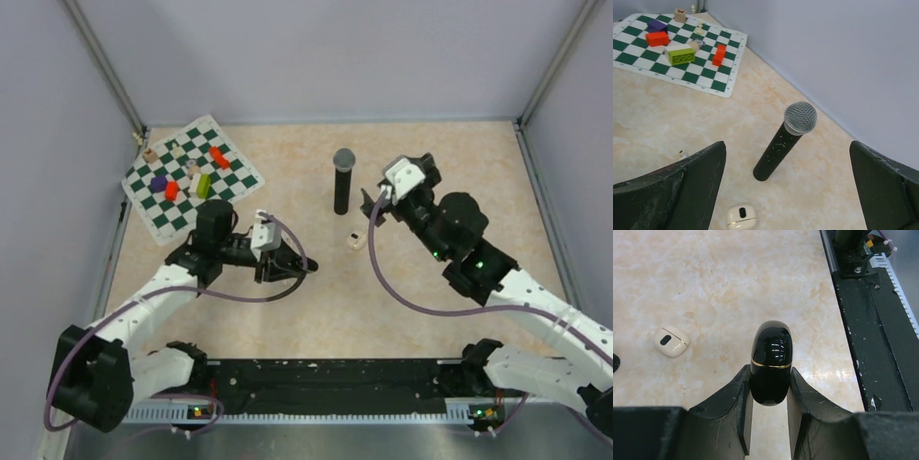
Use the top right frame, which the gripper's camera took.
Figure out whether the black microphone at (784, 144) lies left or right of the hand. left
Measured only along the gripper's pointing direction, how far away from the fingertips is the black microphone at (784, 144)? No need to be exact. 11 centimetres
